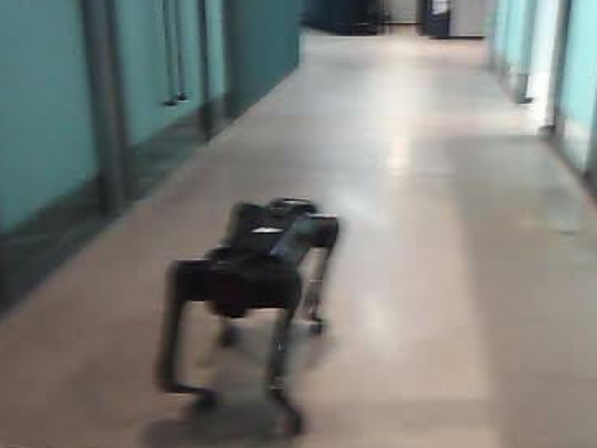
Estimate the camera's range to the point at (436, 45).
7.80 metres
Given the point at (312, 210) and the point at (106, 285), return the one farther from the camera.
The point at (106, 285)
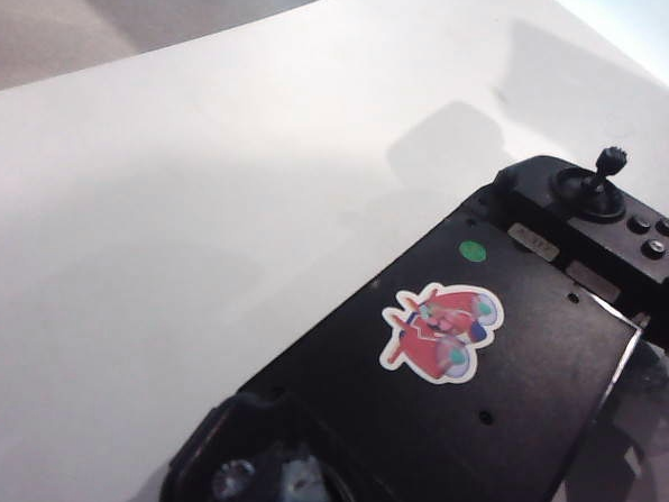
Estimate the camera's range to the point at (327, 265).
0.20 metres
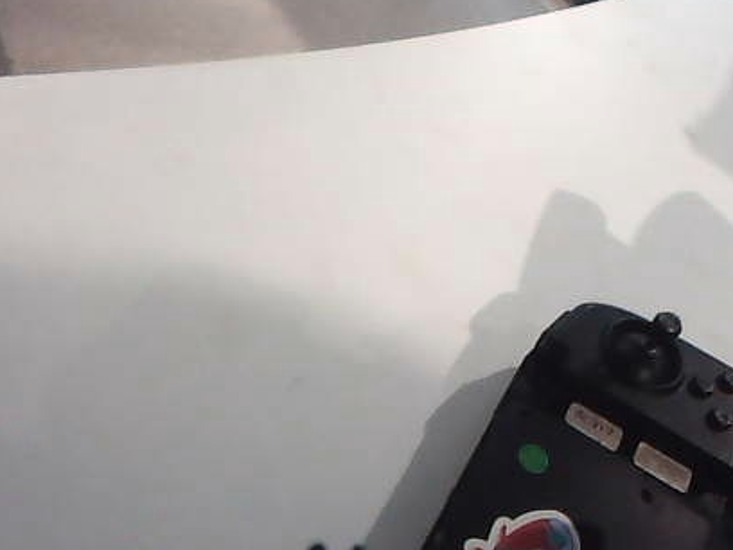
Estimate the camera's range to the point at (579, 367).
0.29 metres
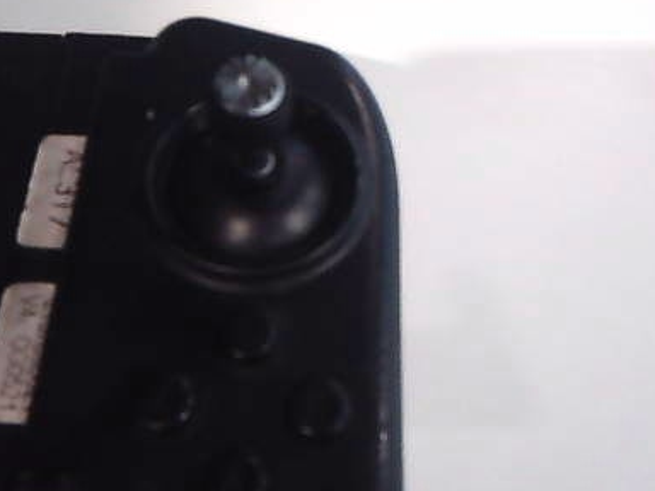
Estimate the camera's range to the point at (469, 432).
0.13 metres
